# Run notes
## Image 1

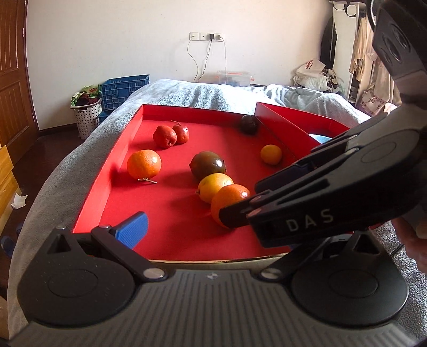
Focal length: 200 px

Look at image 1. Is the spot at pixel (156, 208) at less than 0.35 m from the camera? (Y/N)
Y
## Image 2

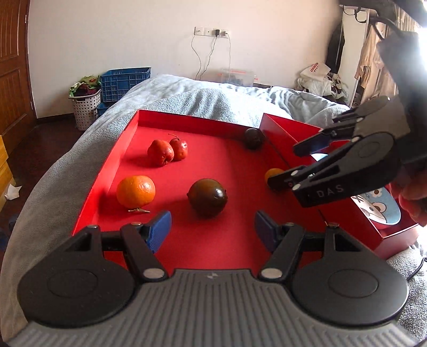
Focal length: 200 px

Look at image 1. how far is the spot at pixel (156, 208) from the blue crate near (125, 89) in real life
roughly 1.735 m
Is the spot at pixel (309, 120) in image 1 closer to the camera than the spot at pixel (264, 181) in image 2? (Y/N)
N
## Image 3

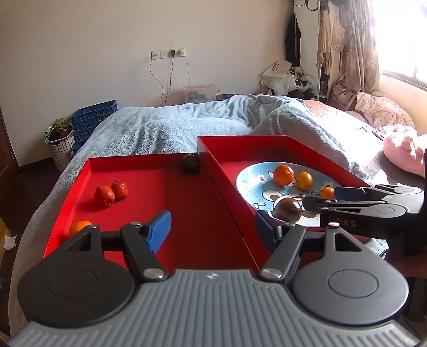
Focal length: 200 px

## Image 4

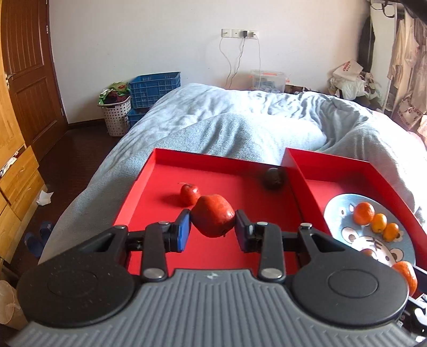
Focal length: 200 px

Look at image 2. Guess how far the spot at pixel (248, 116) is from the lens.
roughly 0.492 m
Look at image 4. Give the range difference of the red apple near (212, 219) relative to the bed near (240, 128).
roughly -0.300 m
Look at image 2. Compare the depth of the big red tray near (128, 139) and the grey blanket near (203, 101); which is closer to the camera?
the big red tray
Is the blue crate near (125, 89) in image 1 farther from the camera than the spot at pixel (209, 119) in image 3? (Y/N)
Y
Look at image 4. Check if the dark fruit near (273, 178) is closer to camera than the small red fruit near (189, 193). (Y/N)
N
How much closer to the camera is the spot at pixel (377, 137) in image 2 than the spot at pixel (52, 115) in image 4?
1.563 m
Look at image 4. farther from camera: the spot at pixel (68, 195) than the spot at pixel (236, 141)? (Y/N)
Y
